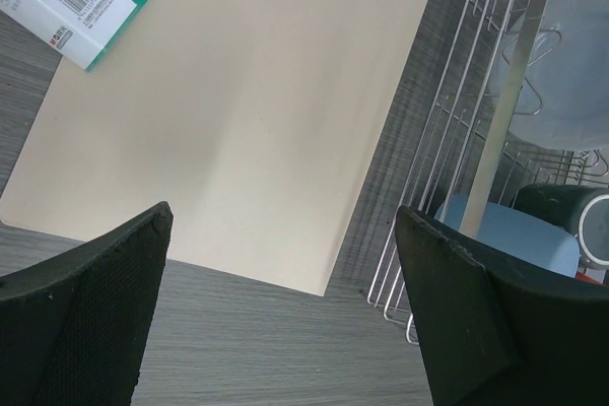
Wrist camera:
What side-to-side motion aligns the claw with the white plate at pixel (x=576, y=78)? right: 232mm
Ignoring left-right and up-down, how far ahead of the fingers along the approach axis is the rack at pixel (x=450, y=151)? 202mm
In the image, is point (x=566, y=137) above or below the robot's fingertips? above
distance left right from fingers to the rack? right: 171mm
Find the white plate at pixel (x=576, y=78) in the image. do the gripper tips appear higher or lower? lower
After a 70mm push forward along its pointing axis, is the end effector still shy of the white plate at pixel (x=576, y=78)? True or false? true
